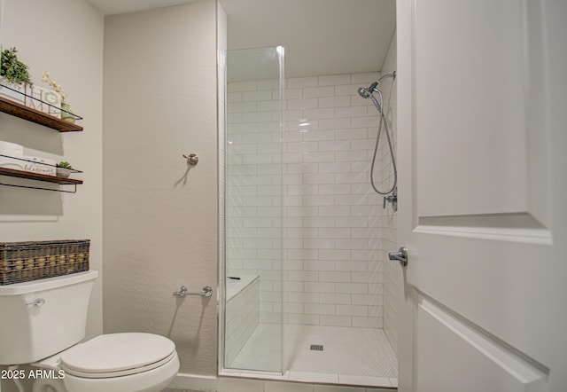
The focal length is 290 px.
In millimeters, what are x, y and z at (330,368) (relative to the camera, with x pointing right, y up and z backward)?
(324, -1179, -1997)

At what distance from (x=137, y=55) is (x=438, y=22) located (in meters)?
2.04

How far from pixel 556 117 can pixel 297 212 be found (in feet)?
8.64

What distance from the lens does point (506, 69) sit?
0.51 metres

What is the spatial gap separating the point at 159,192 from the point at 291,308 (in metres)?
1.80

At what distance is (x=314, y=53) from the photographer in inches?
104

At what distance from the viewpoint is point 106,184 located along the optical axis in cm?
210

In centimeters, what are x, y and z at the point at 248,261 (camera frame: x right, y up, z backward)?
(-25, -47, -211)

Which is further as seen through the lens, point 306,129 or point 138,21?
point 306,129

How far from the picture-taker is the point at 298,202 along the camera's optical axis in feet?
9.93

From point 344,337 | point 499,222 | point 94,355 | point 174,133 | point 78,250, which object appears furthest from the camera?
point 344,337

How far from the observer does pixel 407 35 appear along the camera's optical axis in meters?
0.99

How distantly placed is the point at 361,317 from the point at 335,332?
0.32 metres

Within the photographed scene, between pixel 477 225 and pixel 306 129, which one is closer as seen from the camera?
pixel 477 225

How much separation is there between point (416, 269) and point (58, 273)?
1741 millimetres

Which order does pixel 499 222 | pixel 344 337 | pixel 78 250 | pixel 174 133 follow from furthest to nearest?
pixel 344 337, pixel 174 133, pixel 78 250, pixel 499 222

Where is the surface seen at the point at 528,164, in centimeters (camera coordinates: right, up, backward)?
(39, 5, -46)

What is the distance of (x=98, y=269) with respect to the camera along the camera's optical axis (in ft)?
6.77

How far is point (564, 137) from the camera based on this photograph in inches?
15.9

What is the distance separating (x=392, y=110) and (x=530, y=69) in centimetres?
210

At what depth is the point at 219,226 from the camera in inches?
76.9

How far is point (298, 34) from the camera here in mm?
2369

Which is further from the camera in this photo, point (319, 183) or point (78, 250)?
point (319, 183)
